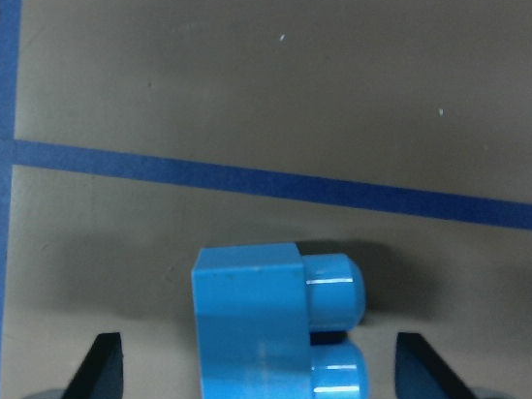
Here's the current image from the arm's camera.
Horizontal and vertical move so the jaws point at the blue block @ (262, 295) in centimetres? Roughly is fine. Left by 0 cm, up by 2 cm
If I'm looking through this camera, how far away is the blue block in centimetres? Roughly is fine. Around 15 cm
